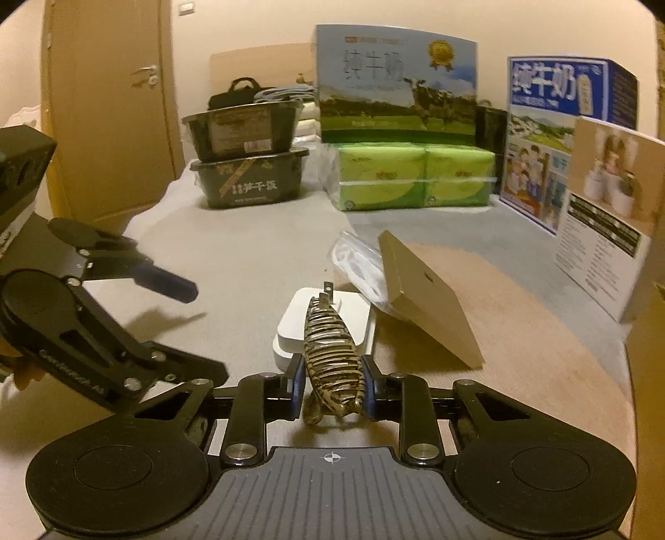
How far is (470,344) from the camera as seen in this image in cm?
18.8

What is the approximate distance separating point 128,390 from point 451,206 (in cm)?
48.0

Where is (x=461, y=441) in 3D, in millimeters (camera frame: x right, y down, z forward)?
(35, 41, 70)

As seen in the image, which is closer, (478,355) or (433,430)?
(433,430)

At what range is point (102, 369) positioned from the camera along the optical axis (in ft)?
0.314

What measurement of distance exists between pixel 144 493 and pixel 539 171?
539 millimetres

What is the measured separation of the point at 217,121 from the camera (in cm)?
41.0

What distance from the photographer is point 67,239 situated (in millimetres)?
144

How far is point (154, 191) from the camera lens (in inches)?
58.28

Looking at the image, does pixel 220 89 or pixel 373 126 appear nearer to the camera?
pixel 373 126

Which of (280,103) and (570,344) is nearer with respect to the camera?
(570,344)

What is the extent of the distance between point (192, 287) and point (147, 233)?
0.930 ft

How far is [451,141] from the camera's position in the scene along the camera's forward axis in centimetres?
45.4

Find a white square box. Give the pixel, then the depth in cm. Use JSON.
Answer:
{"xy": [291, 320], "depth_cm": 17.5}

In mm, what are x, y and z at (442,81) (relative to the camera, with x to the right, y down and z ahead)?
(180, -332, 397)

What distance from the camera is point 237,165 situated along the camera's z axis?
0.447 m

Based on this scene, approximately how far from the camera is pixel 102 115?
115.8 cm

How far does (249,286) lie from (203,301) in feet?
0.149
